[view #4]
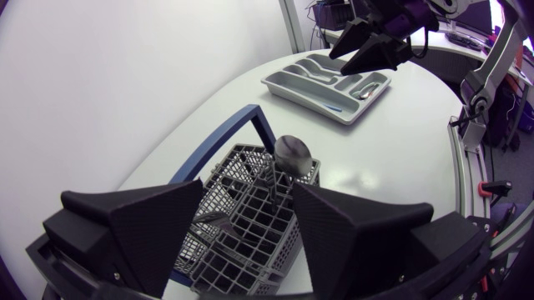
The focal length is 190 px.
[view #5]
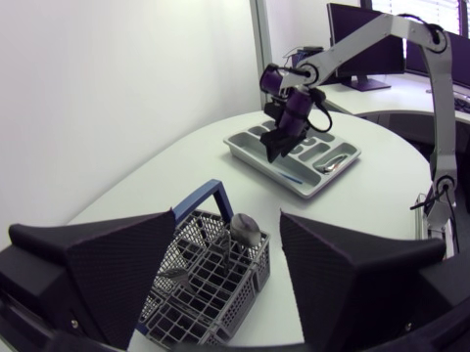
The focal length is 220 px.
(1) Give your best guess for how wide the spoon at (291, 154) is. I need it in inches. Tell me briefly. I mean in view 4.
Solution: Around 1.6 inches across.
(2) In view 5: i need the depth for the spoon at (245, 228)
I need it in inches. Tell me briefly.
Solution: 9.6 inches, roughly.
